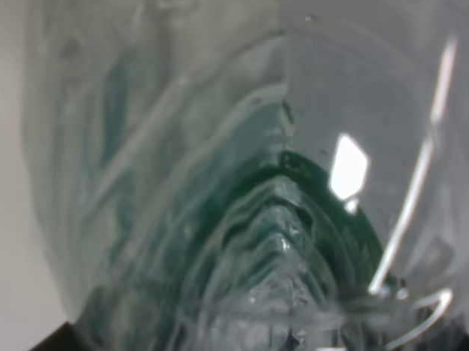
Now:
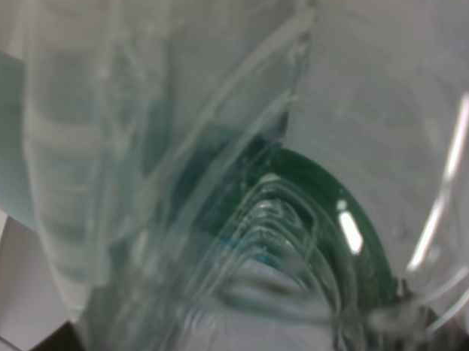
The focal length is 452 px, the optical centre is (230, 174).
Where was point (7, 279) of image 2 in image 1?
out of view
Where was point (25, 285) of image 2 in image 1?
out of view
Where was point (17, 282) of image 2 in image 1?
out of view
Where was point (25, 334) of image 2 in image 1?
out of view
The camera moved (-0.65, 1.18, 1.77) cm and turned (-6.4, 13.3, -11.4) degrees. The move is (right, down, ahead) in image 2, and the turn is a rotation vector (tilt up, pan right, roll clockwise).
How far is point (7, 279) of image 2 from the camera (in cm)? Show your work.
Same point in image 1: out of view, so can't triangulate
Depth by eye: about 30.5 cm
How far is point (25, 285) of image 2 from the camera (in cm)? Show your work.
Same point in image 1: out of view, so can't triangulate
Depth by eye: about 32.9 cm
